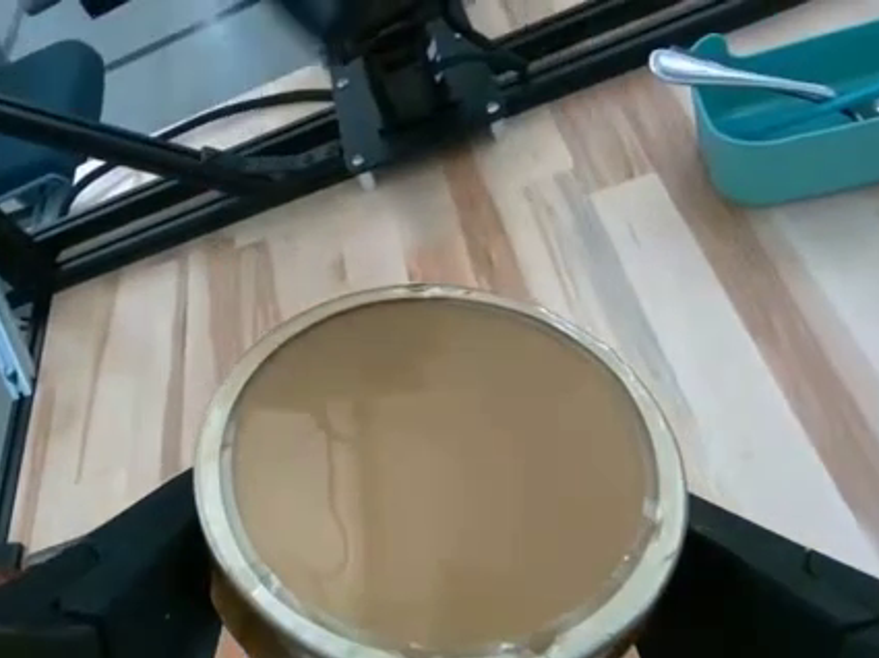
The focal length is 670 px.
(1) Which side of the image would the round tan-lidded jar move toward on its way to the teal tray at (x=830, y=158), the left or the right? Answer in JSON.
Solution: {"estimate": "right"}
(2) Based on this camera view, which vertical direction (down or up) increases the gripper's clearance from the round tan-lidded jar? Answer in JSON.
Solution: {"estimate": "down"}
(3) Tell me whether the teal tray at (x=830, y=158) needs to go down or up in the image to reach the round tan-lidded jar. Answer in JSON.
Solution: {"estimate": "down"}
